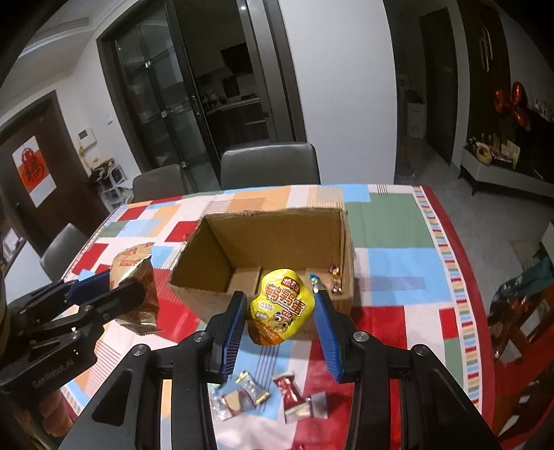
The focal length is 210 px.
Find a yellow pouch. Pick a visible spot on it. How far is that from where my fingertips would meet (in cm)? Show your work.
Where the fingertips would meet: pixel (282, 297), depth ≈ 12.9 cm
Yellow pouch: pixel (282, 307), depth ≈ 11.4 cm
Ahead = object depth − fingertip depth = 11.4 − 12.9 = -1.5 cm
Right of the fingertips ≈ 0.0 cm
Down from the fingertips ≈ 0.2 cm
Straight-line distance = √(ahead² + right² + down²) = √((-1.5)² + 0.0² + 0.2²) = 1.5 cm
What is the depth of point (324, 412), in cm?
22.1
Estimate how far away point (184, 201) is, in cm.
75.6
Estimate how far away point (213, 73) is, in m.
2.736
